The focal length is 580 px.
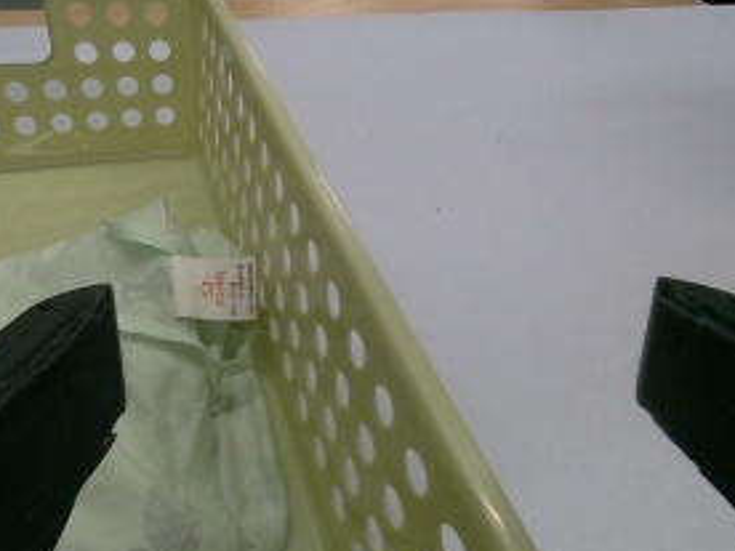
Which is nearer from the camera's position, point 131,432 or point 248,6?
point 131,432

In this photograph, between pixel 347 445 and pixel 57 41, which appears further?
pixel 57 41

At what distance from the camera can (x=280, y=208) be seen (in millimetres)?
167

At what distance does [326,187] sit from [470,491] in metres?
0.081

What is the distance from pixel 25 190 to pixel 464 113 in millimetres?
245

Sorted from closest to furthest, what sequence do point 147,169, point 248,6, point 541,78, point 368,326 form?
point 368,326 → point 147,169 → point 541,78 → point 248,6

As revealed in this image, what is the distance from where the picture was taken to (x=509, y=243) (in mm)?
276

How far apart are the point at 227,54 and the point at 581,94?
0.280 m

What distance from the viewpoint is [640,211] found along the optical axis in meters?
0.312

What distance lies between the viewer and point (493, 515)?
0.095 m

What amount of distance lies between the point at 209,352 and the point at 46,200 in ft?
0.395

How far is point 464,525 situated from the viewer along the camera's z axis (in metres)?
0.099

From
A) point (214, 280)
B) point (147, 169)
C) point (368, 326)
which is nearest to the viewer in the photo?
point (368, 326)

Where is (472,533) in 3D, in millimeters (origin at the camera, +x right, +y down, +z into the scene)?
(17, 43, 97)

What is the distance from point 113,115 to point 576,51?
1.150ft

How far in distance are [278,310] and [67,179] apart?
0.138 m

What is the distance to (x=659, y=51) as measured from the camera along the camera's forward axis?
474 millimetres

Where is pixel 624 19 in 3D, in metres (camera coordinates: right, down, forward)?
(0.221, -0.222, 0.516)

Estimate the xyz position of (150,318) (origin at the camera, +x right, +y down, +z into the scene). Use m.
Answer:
(-0.066, 0.013, 0.170)

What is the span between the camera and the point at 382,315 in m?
0.120

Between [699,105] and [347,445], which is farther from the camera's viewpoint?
[699,105]

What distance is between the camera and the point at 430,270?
254mm

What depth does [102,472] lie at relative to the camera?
0.469ft
